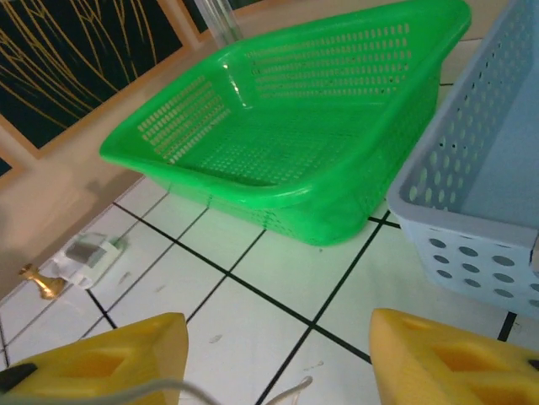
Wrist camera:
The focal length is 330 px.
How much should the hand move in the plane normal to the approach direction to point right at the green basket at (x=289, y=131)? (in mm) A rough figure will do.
In the end effector's frame, pointing the fingers straight at the green basket at (x=289, y=131) calls for a shift of 22mm right and 32mm down.
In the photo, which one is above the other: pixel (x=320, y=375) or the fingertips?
The fingertips appear above pixel (x=320, y=375) in the photo.
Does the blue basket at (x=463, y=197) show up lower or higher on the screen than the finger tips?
The blue basket at (x=463, y=197) is higher in the picture.
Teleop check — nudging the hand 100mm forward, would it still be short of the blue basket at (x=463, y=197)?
yep
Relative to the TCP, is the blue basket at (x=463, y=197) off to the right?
yep
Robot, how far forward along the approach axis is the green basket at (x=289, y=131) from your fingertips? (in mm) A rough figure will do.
In the gripper's forward direction, the gap from the tips to the green basket at (x=289, y=131) measures 355mm.
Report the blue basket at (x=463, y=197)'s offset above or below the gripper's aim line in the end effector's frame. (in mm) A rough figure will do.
For the arm to point straight at the blue basket at (x=463, y=197), its up/down shift in the gripper's frame is 29mm down.
